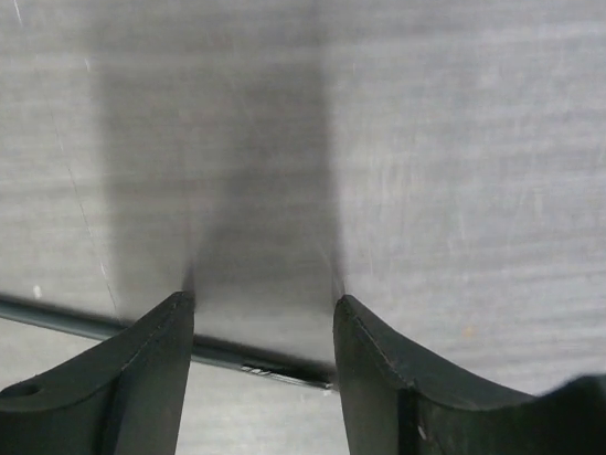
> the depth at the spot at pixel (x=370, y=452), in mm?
Approximately 95 mm
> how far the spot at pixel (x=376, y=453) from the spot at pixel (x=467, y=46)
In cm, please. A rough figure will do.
Approximately 10 cm
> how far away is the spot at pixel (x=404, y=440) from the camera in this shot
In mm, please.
Approximately 70 mm
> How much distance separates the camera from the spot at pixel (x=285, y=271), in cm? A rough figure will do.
Approximately 15 cm
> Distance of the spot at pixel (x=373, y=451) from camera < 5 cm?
No
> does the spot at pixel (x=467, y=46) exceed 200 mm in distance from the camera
No
